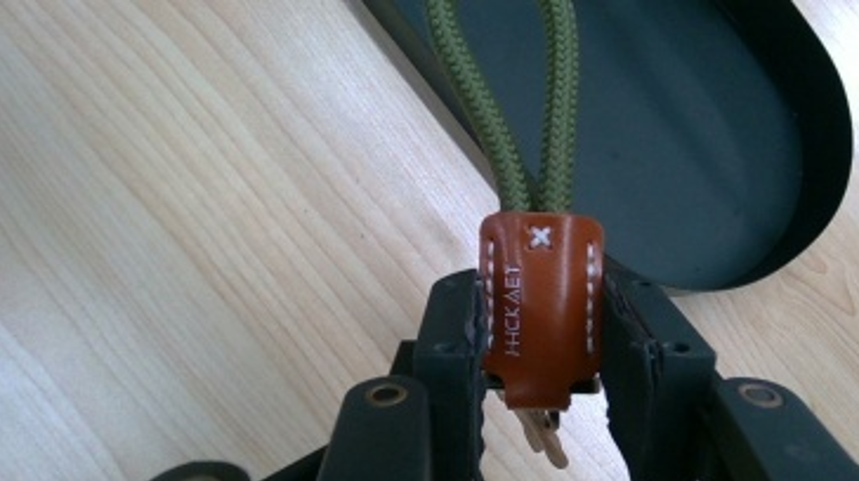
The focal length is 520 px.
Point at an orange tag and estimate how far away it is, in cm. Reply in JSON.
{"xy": [541, 246], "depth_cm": 9.2}
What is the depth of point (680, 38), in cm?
25.9
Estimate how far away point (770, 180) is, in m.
0.26
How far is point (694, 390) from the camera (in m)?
0.07
